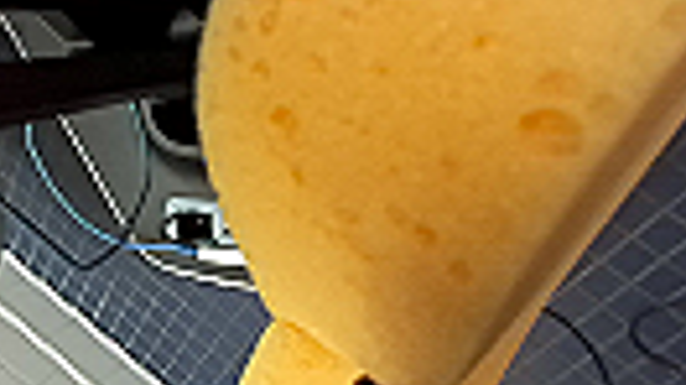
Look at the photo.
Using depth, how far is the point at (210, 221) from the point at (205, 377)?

693 mm

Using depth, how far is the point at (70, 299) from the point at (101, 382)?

208 mm

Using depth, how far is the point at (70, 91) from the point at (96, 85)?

12 mm

